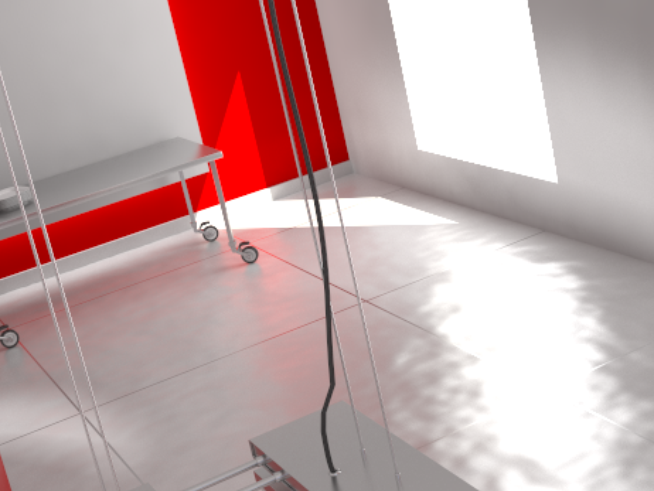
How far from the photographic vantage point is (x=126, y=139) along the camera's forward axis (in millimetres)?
7533

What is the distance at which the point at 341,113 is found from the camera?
27.7ft

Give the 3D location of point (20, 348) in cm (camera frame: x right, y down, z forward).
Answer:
(-163, 55, 668)

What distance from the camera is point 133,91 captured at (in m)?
7.50

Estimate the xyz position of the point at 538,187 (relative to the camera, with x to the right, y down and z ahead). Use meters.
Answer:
(1.11, -0.31, 6.60)

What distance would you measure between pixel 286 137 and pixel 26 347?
2.47 metres

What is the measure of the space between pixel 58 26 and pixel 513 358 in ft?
11.5

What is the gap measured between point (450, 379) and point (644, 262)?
4.37ft

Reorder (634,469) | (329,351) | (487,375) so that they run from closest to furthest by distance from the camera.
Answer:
1. (329,351)
2. (634,469)
3. (487,375)

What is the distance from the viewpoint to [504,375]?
5.16 meters

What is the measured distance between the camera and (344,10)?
7907 mm

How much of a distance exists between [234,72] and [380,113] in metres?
0.99

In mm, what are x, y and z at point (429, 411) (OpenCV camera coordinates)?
(405, 653, 5003)

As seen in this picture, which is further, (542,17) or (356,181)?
(356,181)

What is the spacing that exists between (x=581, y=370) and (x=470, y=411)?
0.50 metres

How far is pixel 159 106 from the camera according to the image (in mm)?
7585

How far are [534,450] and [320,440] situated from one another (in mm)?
3531

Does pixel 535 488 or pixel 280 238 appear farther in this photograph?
pixel 280 238

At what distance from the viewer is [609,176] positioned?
6009mm

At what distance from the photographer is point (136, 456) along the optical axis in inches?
204

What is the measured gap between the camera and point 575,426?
4.64m

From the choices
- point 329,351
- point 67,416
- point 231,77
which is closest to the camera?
point 329,351

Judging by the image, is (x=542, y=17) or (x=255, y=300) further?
(x=255, y=300)
